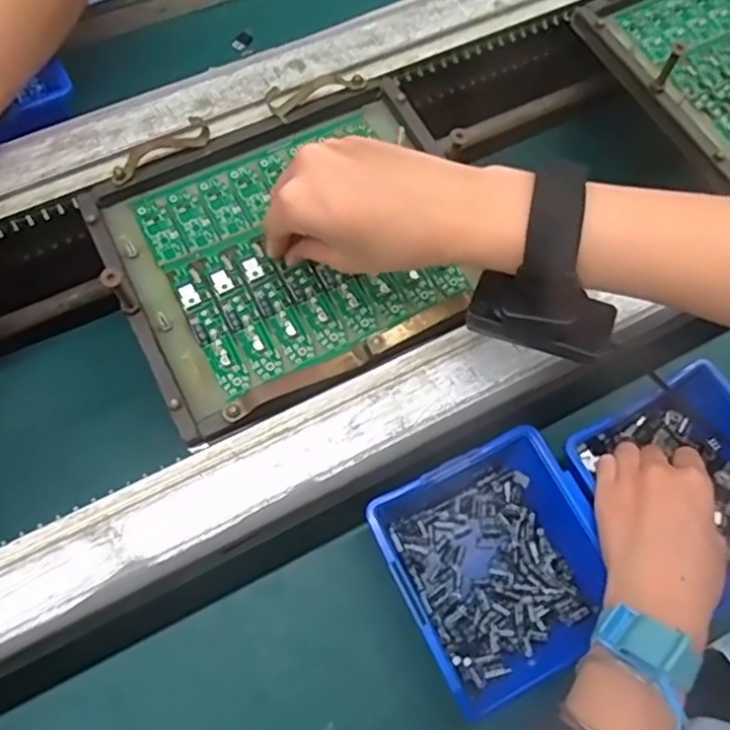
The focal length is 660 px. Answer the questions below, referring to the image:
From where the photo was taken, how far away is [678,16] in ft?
1.602

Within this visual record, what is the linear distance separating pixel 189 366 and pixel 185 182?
0.125m

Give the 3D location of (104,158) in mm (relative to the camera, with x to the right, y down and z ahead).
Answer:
(-162, -128, 411)

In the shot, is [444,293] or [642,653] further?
[444,293]

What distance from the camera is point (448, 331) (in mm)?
383

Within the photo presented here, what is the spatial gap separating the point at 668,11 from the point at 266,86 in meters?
0.304

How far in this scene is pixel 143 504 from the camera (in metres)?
0.338

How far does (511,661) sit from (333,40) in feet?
1.372

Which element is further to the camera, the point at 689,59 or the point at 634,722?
the point at 689,59

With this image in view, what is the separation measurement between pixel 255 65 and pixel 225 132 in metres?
0.057

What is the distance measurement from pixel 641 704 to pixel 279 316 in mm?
271

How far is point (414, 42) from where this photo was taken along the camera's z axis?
45.8 cm

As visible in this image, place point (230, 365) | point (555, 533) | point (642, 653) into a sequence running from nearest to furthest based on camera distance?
point (642, 653) < point (230, 365) < point (555, 533)

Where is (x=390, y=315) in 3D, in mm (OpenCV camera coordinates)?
(15, -30, 393)

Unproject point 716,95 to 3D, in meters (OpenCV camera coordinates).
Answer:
(0.245, -0.188, 0.462)

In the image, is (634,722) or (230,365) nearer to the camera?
(634,722)

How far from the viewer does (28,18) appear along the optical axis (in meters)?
0.408

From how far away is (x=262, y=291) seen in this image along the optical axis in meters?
0.395

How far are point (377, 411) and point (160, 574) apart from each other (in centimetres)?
13.7

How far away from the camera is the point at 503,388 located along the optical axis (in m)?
0.367

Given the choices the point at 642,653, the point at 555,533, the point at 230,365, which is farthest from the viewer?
the point at 555,533

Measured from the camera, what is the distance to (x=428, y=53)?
0.459 metres

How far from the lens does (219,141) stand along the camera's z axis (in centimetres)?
42.0
